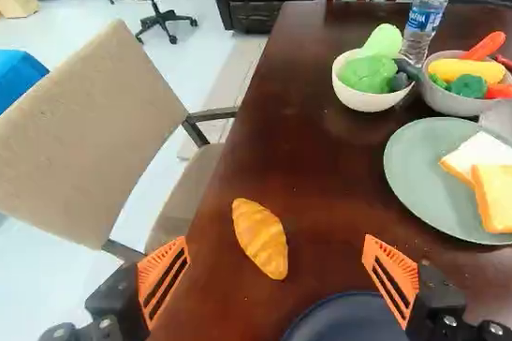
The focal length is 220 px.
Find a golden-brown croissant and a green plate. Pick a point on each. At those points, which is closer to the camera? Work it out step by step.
Golden-brown croissant: pixel (260, 237), depth ≈ 31.0 cm
Green plate: pixel (417, 173), depth ≈ 38.6 cm
Compare the depths: 31.0 < 38.6
Answer: golden-brown croissant
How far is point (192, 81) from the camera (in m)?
1.81
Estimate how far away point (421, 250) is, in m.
0.33
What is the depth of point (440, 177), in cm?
38.0
